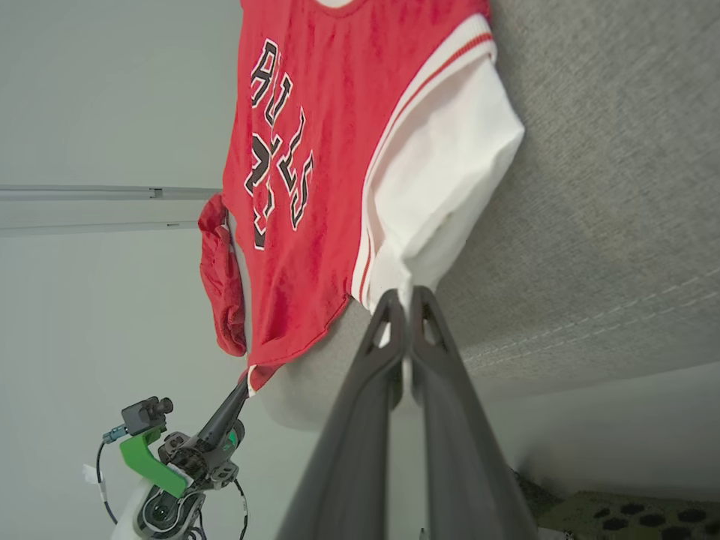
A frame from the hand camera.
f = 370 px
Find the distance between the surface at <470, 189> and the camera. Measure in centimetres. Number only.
12.9
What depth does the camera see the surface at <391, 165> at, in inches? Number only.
6.2
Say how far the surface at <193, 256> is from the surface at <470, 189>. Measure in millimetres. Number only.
1144
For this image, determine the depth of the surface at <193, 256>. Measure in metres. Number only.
1.143
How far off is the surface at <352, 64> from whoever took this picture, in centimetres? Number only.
18.9
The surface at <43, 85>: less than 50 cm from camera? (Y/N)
N
